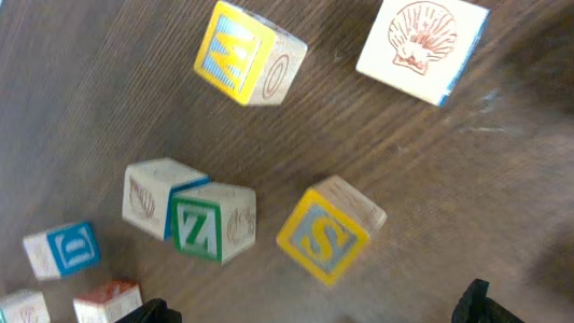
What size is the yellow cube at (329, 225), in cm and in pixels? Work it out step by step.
Real span ≈ 4.2 cm
Edge pixels: (300, 263), (358, 190)
Span in the image = √((358 − 300)² + (263 − 190)²) = 93 px
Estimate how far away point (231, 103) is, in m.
0.18
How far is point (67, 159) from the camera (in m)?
0.26
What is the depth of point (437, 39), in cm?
10.9
